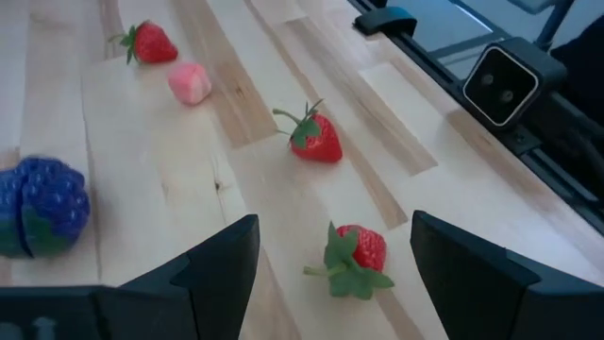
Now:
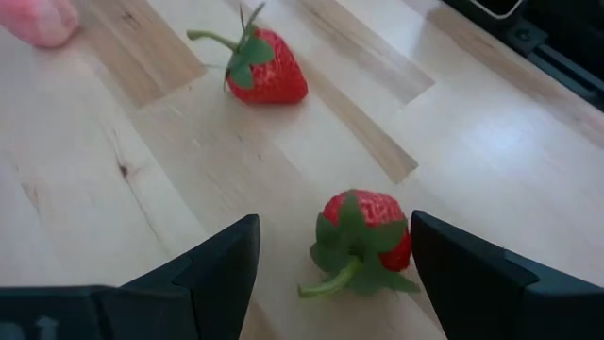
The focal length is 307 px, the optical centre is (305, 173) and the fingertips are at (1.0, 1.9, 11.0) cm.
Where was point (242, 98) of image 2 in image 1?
[298, 154]
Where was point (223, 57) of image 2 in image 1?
[291, 127]
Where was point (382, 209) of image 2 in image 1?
[366, 238]
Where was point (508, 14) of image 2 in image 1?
[503, 123]
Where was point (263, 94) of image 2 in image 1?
[311, 155]
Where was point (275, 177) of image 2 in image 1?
[308, 209]
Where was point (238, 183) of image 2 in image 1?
[284, 208]
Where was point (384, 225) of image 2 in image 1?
[365, 247]
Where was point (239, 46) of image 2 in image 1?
[302, 122]
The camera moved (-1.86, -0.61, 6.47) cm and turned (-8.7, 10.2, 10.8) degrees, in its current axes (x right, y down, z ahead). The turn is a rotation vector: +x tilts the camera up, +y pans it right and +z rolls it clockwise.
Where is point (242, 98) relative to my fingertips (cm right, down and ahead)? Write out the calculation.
Same point in image 1: (298, 154)
Lens distortion: small
Without the rotation = (298, 154) rotated by (8.7, -10.2, -10.8) degrees = (234, 113)
Shift in y = 113 − 98 = 15 px
Pixels from centre = 113 − 173 = -60 px
Depth = (focal length × move down − pixels from centre × move ahead) ÷ shift = (307 × (-0.61) − (-60) × 6.47) ÷ 15 = (-187.27 − (-388.2)) ÷ 15 = 200.93 ÷ 15 = 13.4 cm
Right of the camera = (x − centre x) × depth ÷ focal length = (242 − 305) × 13.4 ÷ 307 = -2.7 cm
Down from the camera = (y − centre y) × depth ÷ focal length = (98 − 173) × 13.4 ÷ 307 = -3.3 cm
From the fingertips = (right, down, depth) − fingertips = (-2.7, -3.3, 13.4) − (1.0, 1.9, 11.0) = (-3.7, -5.2, 2.4) cm
If I closed now, would that point be between the fingertips? no
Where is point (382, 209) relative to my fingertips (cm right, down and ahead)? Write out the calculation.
Same point in image 1: (366, 238)
Lens distortion: small
Without the rotation = (366, 238) rotated by (8.7, -10.2, -10.8) degrees = (317, 183)
Shift in x = 317 − 382 = -65 px
Pixels from centre = 317 − 305 = 12 px
Depth = (focal length × move right − pixels from centre × move ahead) ÷ shift = (307 × (-1.86) − 12 × 6.47) ÷ (-65) = (-571.02 − 77.64) ÷ (-65) = -648.66 ÷ (-65) = 10.0 cm
Right of the camera = (x − centre x) × depth ÷ focal length = (382 − 305) × 10.0 ÷ 307 = 2.5 cm
Down from the camera = (y − centre y) × depth ÷ focal length = (209 − 173) × 10.0 ÷ 307 = 1.2 cm
From the fingertips = (right, down, depth) − fingertips = (2.5, 1.2, 10.0) − (1.0, 1.9, 11.0) = (1.5, -0.7, -1.0) cm
If I closed now, would that point be between the fingertips? maybe
